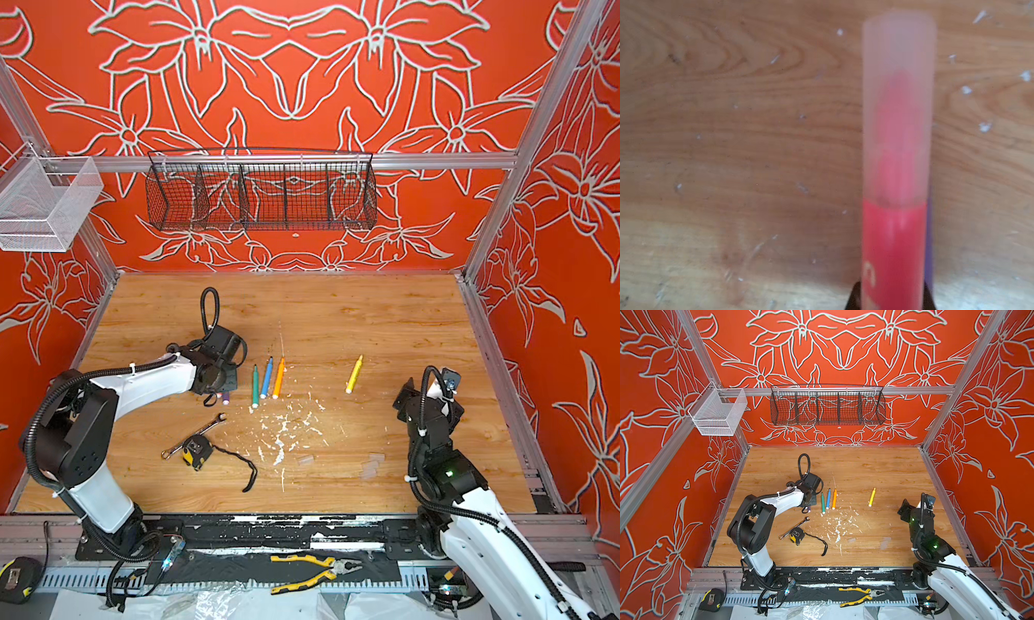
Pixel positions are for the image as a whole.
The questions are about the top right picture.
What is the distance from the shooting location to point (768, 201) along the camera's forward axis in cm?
13.2

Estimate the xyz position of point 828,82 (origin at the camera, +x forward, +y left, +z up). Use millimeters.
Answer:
(123, -2, 32)

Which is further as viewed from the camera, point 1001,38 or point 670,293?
point 670,293

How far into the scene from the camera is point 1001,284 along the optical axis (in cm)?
10.2

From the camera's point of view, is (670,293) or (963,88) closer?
(963,88)

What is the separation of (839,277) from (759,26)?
0.118 meters

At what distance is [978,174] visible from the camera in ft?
0.342

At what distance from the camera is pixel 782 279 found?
0.131 metres

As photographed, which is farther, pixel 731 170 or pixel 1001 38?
pixel 731 170

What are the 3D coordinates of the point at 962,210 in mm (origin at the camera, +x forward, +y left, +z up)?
(106, -62, -24)

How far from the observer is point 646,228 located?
15.0 cm

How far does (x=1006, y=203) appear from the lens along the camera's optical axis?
0.101m

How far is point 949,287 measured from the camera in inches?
4.28

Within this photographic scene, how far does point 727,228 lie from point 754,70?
0.072 metres

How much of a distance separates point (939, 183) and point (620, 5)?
17.6 centimetres

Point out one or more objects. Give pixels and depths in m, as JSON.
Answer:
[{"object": "tabletop", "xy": [671, 96], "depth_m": 0.145}]

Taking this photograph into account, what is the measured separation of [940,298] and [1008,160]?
0.220ft

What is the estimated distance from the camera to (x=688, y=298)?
5.68 inches
